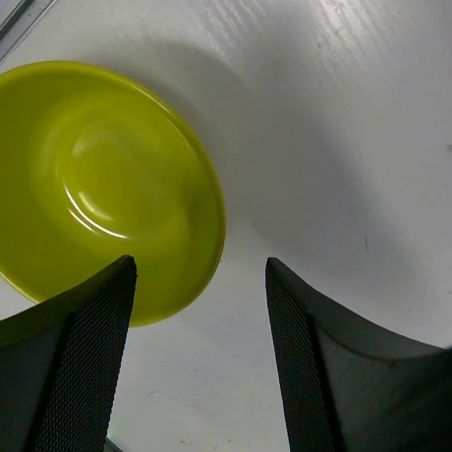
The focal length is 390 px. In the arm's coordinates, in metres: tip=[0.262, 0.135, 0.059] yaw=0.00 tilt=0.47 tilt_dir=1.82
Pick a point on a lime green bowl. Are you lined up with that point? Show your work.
Lime green bowl: pixel (79, 177)
Where the gripper would land: (204, 250)
Gap right in the picture ≈ -0.069 m
Gap up in the picture ≈ 0.016 m
Picture right, in the arm's axes = (cos(yaw), sin(yaw)) = (cos(0.00), sin(0.00)) = (1.000, 0.000)
Picture up, in the arm's axes = (-sin(yaw), cos(yaw)) = (0.000, 1.000)
Move = gap right × picture right + gap up × picture up = -0.069 × (1.000, 0.000) + 0.016 × (0.000, 1.000) = (-0.069, 0.016) m
Target = tip + move = (0.262, 0.135) + (-0.069, 0.016) = (0.193, 0.151) m
Distance to move = √((-0.069)² + 0.016²) = 0.071 m
Lined up (within 0.02 m)? 0.071 ≥ 0.02, so no
